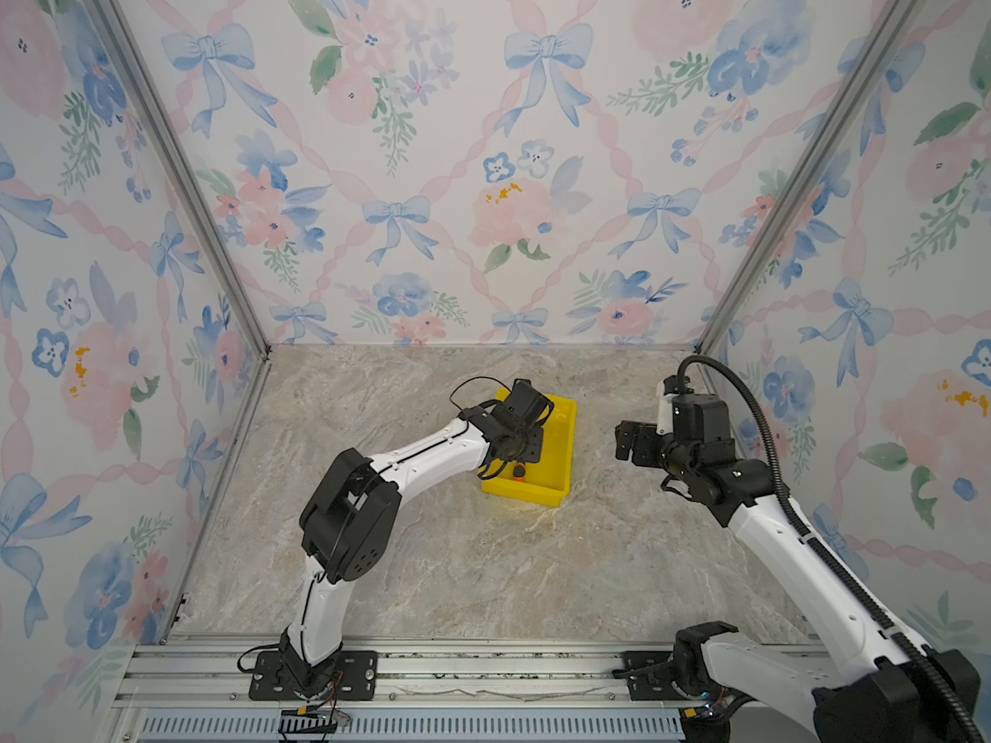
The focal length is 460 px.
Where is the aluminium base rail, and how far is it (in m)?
(430, 690), 0.748 m
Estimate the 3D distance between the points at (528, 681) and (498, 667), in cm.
5.2
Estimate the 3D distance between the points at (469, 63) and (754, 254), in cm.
71.9
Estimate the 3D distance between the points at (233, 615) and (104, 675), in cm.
18.6
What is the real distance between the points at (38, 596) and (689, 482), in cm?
84.6
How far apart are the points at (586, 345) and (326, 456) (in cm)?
72.4
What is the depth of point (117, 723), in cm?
72.4
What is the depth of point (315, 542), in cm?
53.0
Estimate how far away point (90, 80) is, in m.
0.686
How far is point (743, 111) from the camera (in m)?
0.825
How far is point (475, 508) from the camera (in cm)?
94.8
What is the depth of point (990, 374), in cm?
58.3
